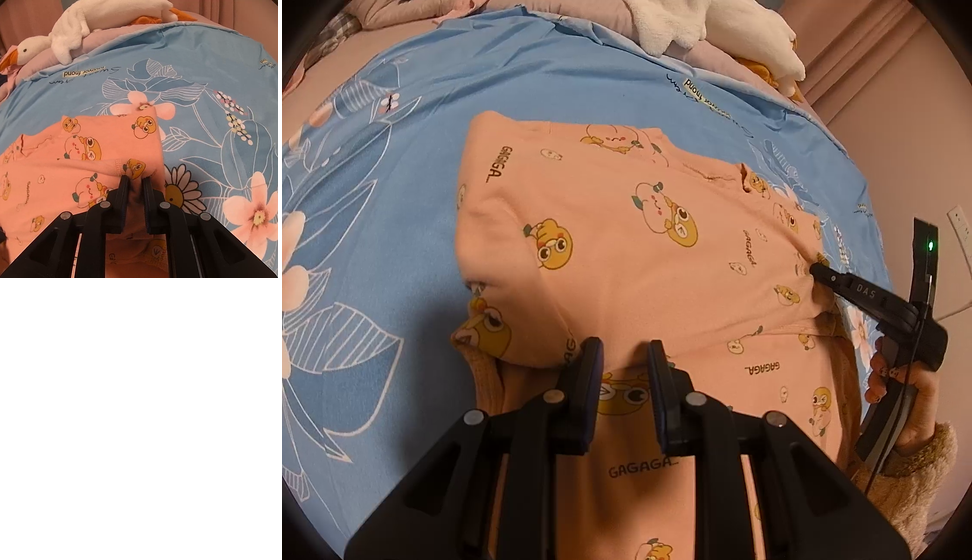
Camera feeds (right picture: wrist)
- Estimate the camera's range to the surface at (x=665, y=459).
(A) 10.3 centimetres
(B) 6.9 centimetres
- (A)
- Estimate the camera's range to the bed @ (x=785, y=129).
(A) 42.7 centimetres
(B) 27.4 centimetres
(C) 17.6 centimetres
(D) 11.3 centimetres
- (A)
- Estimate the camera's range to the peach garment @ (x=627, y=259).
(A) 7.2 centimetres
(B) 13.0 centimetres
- (B)
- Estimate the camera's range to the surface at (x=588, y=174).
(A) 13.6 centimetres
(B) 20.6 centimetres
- (A)
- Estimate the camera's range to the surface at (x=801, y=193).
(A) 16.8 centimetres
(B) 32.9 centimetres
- (B)
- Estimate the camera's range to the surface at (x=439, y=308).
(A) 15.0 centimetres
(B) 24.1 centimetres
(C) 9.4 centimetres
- (C)
